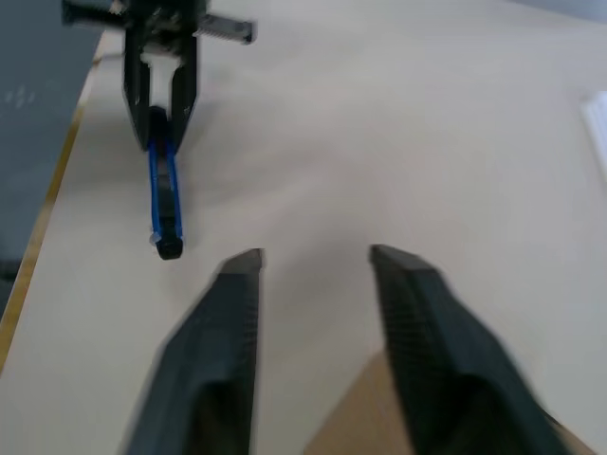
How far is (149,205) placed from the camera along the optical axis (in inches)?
8.93

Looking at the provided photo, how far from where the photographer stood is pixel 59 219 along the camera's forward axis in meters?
0.212

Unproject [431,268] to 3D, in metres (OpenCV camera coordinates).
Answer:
(0.028, 0.009, 0.079)

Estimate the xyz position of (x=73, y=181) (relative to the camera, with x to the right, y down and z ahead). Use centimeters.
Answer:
(-13.8, -2.8, 22.8)

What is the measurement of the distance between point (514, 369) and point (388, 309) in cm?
2.9

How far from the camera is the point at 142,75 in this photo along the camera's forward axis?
0.212 meters

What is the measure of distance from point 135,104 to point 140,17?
0.051m

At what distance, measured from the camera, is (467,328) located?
0.065 metres

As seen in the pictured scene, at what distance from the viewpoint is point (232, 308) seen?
69 mm

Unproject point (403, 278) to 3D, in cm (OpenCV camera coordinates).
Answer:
(2.2, 1.0, 7.7)

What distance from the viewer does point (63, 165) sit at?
0.765 ft

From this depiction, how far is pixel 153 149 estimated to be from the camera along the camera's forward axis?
21.9 centimetres

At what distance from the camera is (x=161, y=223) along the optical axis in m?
0.191

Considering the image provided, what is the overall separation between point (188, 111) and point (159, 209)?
68 millimetres

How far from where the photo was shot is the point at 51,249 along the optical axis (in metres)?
0.201
